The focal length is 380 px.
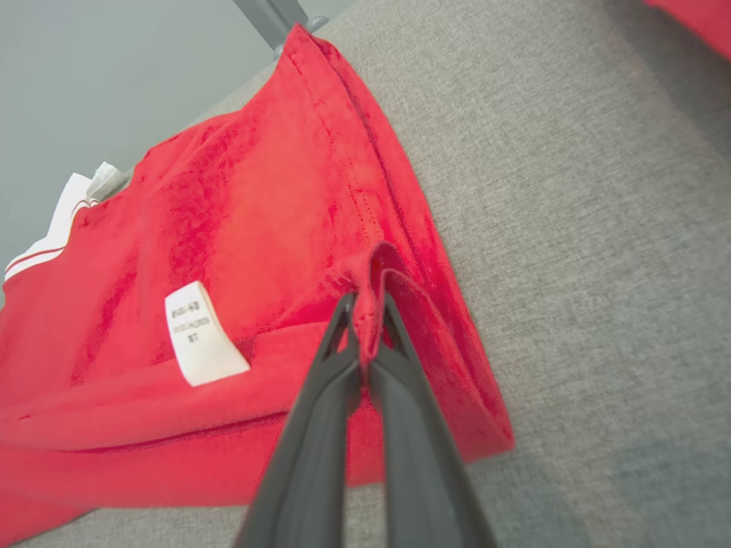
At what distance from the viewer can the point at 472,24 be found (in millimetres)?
180

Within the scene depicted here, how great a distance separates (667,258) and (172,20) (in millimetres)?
648

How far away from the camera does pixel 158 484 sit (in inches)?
5.52

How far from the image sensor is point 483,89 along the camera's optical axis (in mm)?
159

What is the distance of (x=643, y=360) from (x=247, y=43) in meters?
0.645

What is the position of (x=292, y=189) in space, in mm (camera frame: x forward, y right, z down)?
(167, -33, -38)

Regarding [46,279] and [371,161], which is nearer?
[371,161]

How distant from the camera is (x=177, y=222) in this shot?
0.185 metres

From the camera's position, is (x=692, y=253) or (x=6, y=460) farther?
(x=6, y=460)

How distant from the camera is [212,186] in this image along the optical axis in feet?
0.615

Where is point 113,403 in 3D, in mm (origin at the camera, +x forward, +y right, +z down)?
(147, -103, 53)

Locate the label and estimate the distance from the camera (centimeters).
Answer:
(198, 334), 11.5 centimeters

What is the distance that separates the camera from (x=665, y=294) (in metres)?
0.102

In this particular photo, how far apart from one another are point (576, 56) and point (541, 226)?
7.5cm

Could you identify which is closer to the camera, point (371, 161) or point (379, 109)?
point (371, 161)

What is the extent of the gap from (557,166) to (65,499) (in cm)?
25.4

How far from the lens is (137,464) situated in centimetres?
14.4

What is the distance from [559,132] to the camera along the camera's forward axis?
135 millimetres
